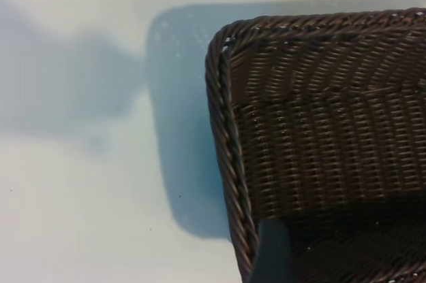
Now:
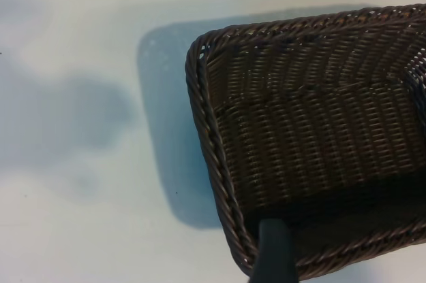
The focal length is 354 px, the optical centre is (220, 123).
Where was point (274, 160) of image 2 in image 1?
[289, 168]
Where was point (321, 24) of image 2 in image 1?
[362, 22]
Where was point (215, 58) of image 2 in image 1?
[240, 52]
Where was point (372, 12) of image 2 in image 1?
[419, 13]
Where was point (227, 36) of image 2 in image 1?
[257, 28]
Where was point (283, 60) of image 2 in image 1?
[313, 59]
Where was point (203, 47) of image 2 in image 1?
[228, 39]
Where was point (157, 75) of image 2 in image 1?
[168, 62]
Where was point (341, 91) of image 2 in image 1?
[369, 95]
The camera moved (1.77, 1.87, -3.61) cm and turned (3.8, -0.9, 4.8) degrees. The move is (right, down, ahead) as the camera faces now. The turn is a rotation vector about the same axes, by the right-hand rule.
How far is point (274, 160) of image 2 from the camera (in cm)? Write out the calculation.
Same point in image 1: (289, 168)
Lens distortion: small
Corrected for the turn = (289, 168) rotated by (-3.8, 0.9, -4.8) degrees = (300, 186)
Disparity in x = 300 - 274 = 26 px
Pixels from centre = 300 - 220 = 80 px
Depth = (focal length · move right - pixels from centre · move ahead) / disparity = (354 · 1.77 - 80 · (-3.61)) / 26 = (626.58 - (-288.8)) / 26 = 915.38 / 26 = 35.2 cm
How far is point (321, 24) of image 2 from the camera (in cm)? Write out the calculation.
Same point in image 1: (362, 22)
Lens distortion: small
Corrected for the turn = (362, 22) rotated by (-3.8, 0.9, -4.8) degrees = (358, 35)
Disparity in x = 358 - 321 = 37 px
Pixels from centre = 358 - 220 = 138 px
Depth = (focal length · move right - pixels from centre · move ahead) / disparity = (354 · 1.77 - 138 · (-3.61)) / 37 = (626.58 - (-498.18)) / 37 = 1124.76 / 37 = 30.4 cm
